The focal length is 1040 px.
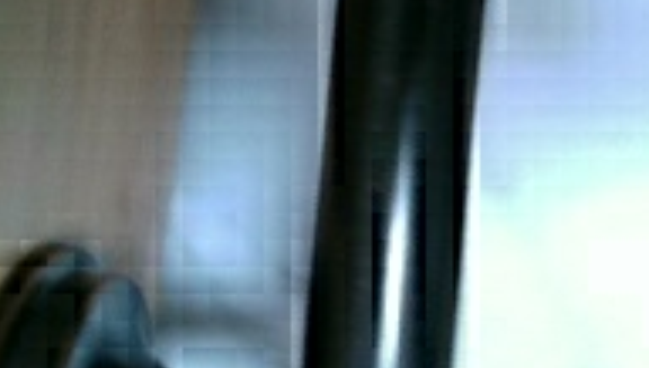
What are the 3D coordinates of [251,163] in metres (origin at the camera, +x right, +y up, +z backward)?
(-0.018, 0.005, -0.263)

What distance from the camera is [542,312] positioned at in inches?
9.76

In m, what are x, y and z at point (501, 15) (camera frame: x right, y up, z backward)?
(0.043, 0.041, -0.251)

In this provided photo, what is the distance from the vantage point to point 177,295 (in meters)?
0.265

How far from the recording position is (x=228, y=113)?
263 millimetres

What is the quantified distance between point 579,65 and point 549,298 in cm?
5.7

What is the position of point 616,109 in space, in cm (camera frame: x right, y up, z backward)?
(7.0, 1.8, -24.7)

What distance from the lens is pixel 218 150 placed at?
0.864ft

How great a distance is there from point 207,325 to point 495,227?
0.246 ft

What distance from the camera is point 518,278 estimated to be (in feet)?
0.816

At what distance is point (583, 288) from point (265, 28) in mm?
101

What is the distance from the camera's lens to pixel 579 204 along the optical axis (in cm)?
24.7

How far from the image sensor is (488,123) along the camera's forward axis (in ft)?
0.823

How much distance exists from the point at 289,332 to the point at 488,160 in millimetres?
65

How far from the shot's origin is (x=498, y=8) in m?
0.251

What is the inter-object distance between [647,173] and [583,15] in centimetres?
4.1

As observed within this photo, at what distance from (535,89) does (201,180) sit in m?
0.086

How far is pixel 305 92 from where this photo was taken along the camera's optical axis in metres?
0.261
